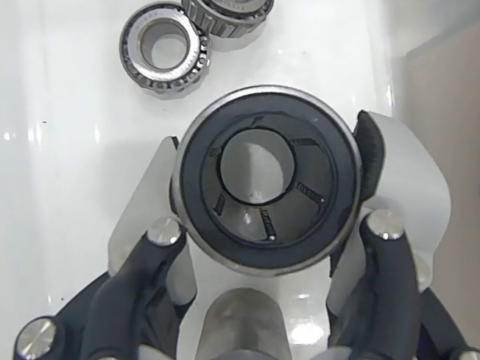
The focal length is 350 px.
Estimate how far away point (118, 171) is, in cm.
16.1
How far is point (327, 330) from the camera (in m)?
0.162
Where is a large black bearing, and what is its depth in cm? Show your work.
Pixel: (251, 227)
Opposite edges: (259, 273), (272, 86)
Size in the image = √((272 - 259)² + (273 - 86)²) = 187 px
Actual size ≈ 5.1 cm
Depth = focal length · actual size / size in the image = 350 · 5.1 / 187 = 9.5 cm
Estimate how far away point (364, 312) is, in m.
0.070
